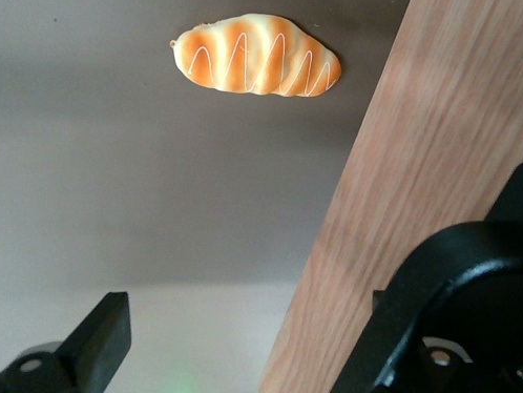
- forward gap from the fingertips along the tool axis to the orange striped toy bread seen at (256, 54) (inches): 6.0
- wrist image vertical delta from the tool axis to the orange striped toy bread seen at (256, 54) (inches): 3.8 up
